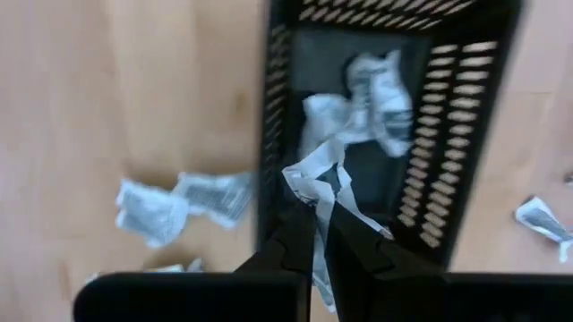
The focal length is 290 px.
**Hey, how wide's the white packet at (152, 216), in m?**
Just about 0.046m.

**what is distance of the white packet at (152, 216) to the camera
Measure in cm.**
Maybe 18.6cm.

